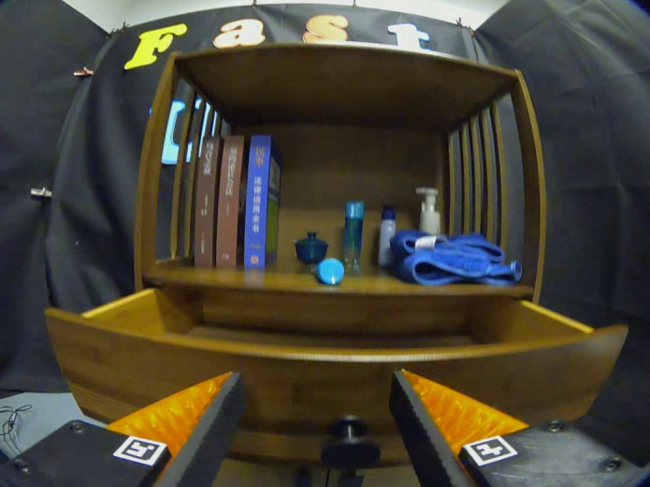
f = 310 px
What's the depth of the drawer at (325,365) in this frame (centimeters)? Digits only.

16.2

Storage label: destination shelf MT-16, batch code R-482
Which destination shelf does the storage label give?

The label gives the destination shelf as MT-16.

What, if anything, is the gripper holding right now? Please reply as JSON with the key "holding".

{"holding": null}

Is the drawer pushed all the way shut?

No, it's open.

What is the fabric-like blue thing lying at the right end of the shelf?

A folded blue cloth or strap

